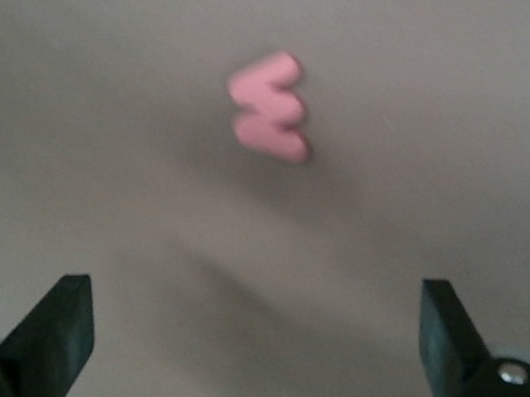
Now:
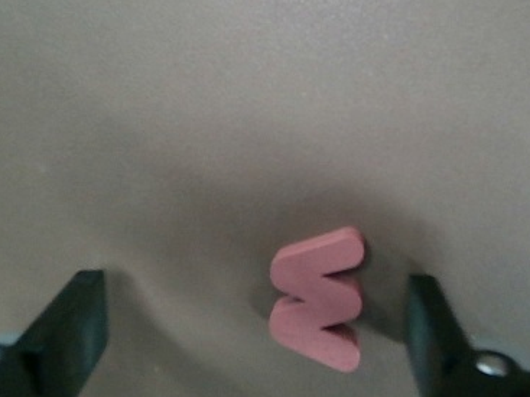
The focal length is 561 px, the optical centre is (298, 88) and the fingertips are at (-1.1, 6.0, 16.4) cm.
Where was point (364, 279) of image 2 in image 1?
[305, 93]
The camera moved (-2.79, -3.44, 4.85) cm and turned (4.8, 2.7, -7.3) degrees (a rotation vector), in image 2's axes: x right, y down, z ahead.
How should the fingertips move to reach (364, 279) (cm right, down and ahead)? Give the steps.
In image 1: (305, 93)
Lens distortion: small
Corrected for the turn = (305, 93) rotated by (-4.8, -2.7, 7.3) degrees = (275, 139)
Disparity in y = 139 - 279 = -140 px
Pixels from centre = 139 - 88 = 51 px
Depth = (focal length * move down - pixels from centre * move ahead) / disparity = (561 * (-3.44) - 51 * 4.85) / (-140) = (-1929.84 - 247.35) / (-140) = -2177.19 / (-140) = 15.6 cm
Right of the camera = (x - centre x) * depth / focal length = (364 - 298) * 15.6 / 561 = 1.8 cm
Down from the camera = (y - centre y) * depth / focal length = (279 - 88) * 15.6 / 561 = 5.3 cm
Offset = (right, down, depth) - fingertips = (1.8, 5.3, 15.6) - (-1.1, 6.0, 16.4) = (2.9, -0.7, -0.8) cm
If I closed now, would that point be between the fingertips? maybe
